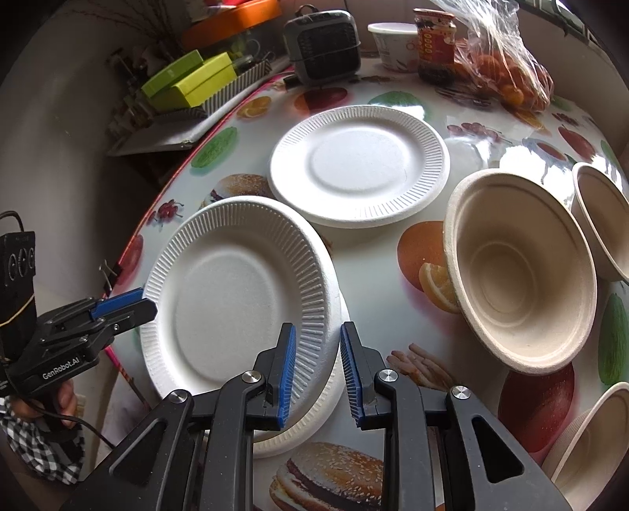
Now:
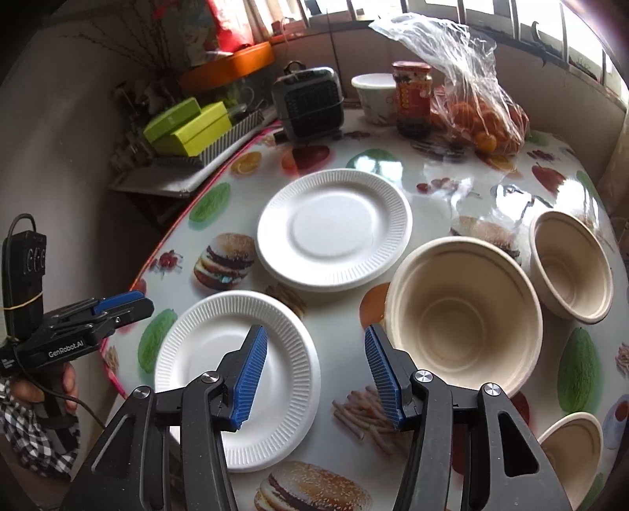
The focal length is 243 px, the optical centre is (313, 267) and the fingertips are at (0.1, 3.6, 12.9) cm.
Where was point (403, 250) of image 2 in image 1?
[443, 185]
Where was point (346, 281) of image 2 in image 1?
[380, 216]
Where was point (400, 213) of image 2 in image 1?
[434, 148]
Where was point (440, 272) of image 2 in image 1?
[491, 208]
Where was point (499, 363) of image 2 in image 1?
[554, 319]
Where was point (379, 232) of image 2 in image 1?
[413, 167]
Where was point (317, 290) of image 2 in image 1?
[345, 226]
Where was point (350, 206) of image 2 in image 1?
[377, 141]
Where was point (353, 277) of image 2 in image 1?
[388, 212]
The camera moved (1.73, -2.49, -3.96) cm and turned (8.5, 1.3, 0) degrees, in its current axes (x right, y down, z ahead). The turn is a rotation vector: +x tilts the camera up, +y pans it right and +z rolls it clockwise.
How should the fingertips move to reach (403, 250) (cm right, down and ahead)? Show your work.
Same point in image 1: (443, 185)
Lens distortion: too large to triangulate
Depth ~ 22.3 cm
Right of the camera ~ 8.7 cm
Down from the camera ~ -1.7 cm
From the fingertips = (right, down, depth) - fingertips = (8.7, -1.7, 22.3) - (0.1, 3.6, 12.9) = (8.6, -5.3, 9.4) cm
Would closing now pinch that exact spot? no
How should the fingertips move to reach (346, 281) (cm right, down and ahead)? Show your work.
Same point in image 1: (380, 216)
Lens distortion: too large to triangulate
Depth ~ 21.8 cm
Right of the camera = (x - centre x) * depth / focal length = (346 - 313) * 21.8 / 243 = 3.0 cm
Down from the camera = (y - centre y) * depth / focal length = (281 - 267) * 21.8 / 243 = 1.3 cm
From the fingertips = (right, down, depth) - fingertips = (3.0, 1.3, 21.8) - (0.1, 3.6, 12.9) = (2.9, -2.3, 8.9) cm
Would closing now pinch that exact spot? no
